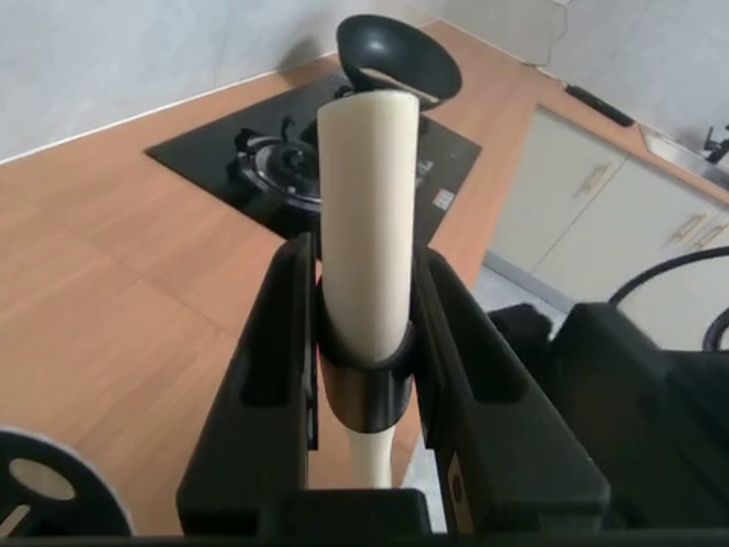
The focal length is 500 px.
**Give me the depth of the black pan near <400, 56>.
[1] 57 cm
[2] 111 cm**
[2] 111 cm

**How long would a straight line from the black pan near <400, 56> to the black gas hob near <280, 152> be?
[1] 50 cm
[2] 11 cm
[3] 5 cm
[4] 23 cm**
[1] 50 cm

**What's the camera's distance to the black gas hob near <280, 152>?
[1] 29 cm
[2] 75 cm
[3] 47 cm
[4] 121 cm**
[2] 75 cm

